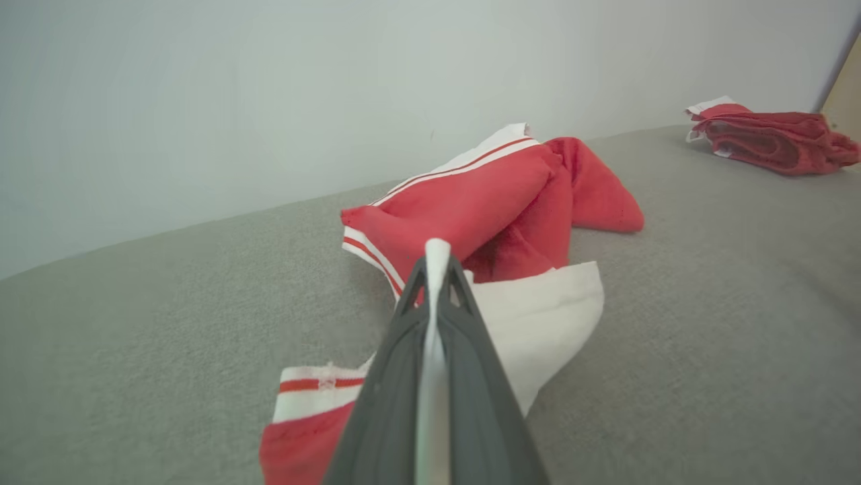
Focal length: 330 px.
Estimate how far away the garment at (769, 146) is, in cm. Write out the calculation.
Physical span: about 5.9 cm
Edges: (766, 167), (776, 113)
Span in pixels = sqrt((776 - 766)^2 + (167 - 113)^2) = 55 px
Distance = focal length * physical span / span in pixels = 330 * 5.9 / 55 = 35.4 cm
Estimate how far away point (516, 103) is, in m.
0.583
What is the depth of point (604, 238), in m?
0.260
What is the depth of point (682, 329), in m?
0.192
